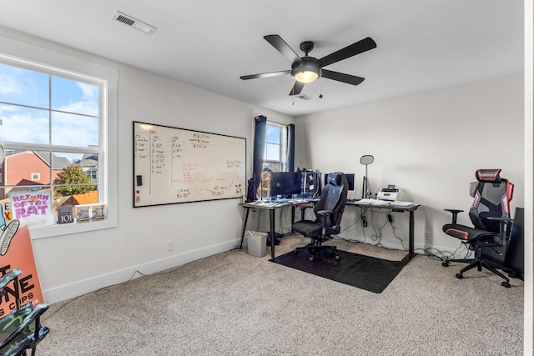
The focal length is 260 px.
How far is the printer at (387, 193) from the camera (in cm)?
408.6
